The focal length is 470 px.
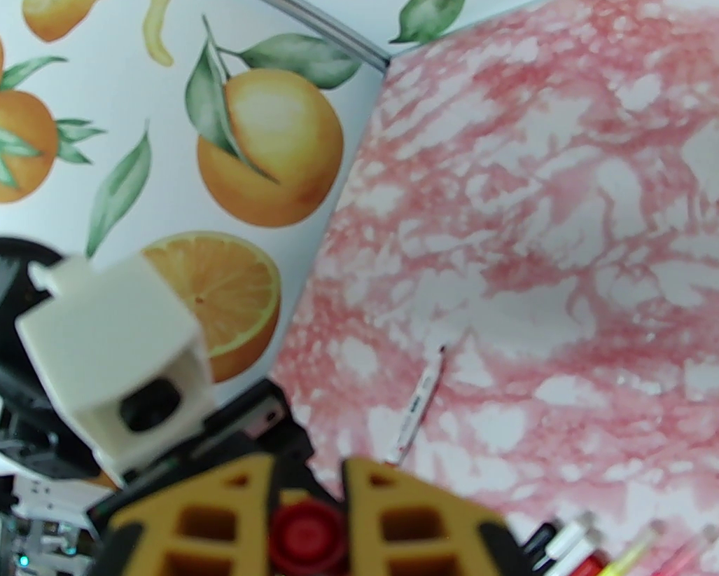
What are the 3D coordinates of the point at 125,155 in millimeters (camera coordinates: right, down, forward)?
(-364, -205, 645)

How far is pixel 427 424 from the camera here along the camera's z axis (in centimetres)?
43.3

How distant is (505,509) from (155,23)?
809 mm

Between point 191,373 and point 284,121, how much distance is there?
732mm

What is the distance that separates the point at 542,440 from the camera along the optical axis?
0.327m

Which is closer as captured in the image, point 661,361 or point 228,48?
point 661,361

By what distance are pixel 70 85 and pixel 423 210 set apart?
56.9 centimetres

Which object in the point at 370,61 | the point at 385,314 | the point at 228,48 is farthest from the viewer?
the point at 370,61

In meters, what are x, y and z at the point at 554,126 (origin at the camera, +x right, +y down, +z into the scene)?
(0.198, -0.155, 0.415)

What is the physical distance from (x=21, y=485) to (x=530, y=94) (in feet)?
2.238

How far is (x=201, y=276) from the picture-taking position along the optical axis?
746 mm

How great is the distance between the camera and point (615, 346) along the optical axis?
0.302 m

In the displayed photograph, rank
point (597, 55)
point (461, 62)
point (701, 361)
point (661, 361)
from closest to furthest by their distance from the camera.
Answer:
point (701, 361) → point (661, 361) → point (597, 55) → point (461, 62)

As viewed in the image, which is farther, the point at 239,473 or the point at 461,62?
the point at 461,62

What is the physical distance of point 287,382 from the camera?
68.1 centimetres

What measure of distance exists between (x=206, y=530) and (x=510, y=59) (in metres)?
0.573

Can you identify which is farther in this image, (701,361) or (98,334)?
(701,361)

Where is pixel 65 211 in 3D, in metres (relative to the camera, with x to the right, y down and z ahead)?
(-0.454, -0.111, 0.612)

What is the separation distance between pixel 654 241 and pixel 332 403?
416mm

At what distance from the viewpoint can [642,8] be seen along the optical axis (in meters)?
0.335

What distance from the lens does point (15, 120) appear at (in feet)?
1.760

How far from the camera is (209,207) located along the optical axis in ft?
2.403

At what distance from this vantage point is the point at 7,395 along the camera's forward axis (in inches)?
6.68
